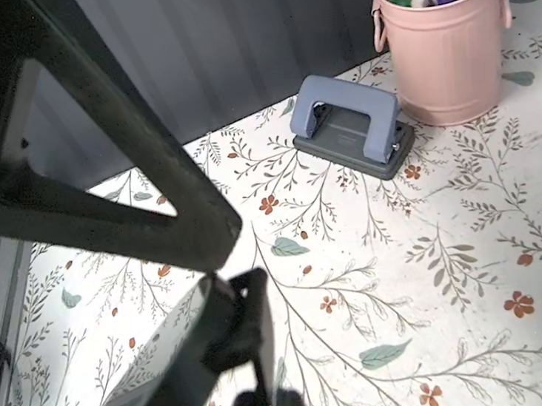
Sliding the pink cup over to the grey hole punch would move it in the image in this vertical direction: down.
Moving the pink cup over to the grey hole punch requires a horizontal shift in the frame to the left.
